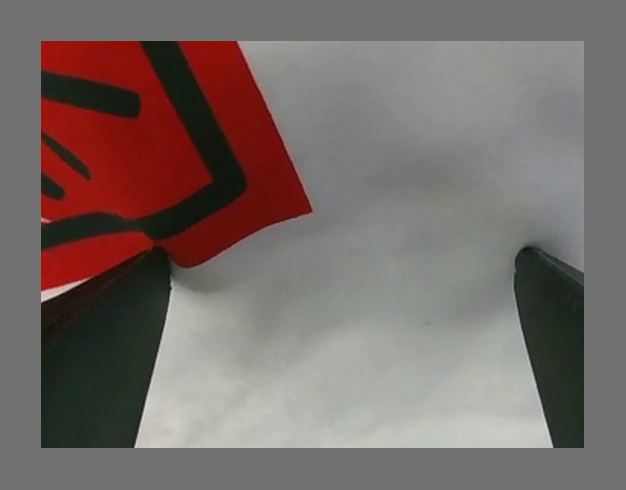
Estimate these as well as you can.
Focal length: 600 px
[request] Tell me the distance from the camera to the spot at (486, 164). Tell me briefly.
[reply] Approximately 13.4 cm.
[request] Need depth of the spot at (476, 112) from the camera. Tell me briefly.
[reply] Approximately 12.7 cm.
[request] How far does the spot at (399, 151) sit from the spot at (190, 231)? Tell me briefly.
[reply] roughly 5.6 cm
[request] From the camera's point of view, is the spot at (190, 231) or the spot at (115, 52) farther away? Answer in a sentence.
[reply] The more distant is the spot at (190, 231).
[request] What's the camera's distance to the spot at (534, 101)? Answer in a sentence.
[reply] It's 12.4 cm away.
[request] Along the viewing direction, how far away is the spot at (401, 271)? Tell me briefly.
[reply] Roughly 15.4 cm from the viewpoint.
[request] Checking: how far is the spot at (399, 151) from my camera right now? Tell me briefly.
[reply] Somewhere near 13.5 cm.
